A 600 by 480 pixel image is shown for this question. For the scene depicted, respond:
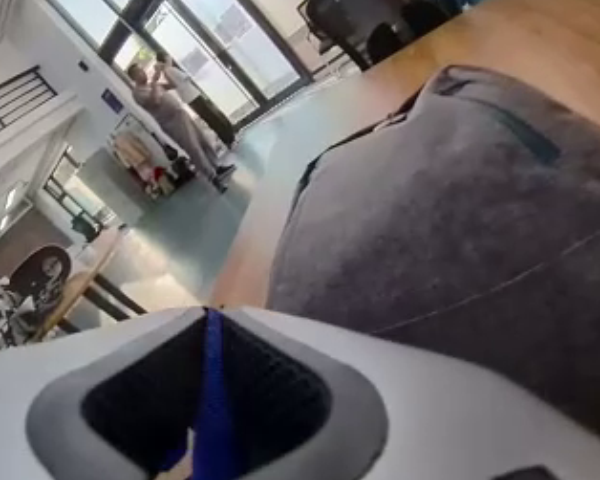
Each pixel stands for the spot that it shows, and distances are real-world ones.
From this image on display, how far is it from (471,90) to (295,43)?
13.138 ft

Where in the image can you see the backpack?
(514, 240)

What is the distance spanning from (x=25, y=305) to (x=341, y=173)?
69.22 inches

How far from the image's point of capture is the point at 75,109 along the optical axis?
13.049ft

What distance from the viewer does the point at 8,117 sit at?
118.81 inches

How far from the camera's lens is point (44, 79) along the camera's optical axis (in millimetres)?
3611

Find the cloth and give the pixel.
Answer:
(203, 440)

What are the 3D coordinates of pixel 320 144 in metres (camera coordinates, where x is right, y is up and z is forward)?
(0.052, 0.216, 0.656)

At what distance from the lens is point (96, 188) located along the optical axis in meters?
4.992

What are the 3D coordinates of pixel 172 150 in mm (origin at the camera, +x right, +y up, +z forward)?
(-2168, 1521, 4494)

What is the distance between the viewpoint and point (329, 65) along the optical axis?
3.359 metres

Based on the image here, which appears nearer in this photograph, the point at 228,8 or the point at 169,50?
the point at 228,8

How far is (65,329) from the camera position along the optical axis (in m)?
1.533

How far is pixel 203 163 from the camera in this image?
3.175 m

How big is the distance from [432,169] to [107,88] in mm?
5524

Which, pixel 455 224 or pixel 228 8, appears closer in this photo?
pixel 455 224

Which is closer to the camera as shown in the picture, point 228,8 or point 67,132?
point 228,8

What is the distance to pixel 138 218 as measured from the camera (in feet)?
16.453

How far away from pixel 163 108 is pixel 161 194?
8.250 feet
